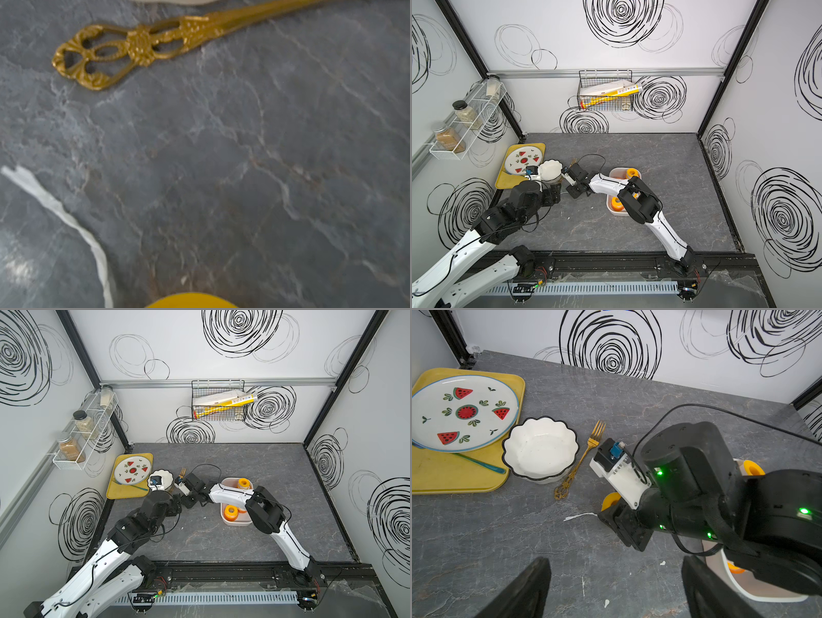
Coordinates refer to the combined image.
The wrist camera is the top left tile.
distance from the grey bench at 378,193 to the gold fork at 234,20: 3 inches
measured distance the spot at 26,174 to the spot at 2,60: 2 inches
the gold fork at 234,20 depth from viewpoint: 5 inches
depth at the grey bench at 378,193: 4 inches
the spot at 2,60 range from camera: 5 inches
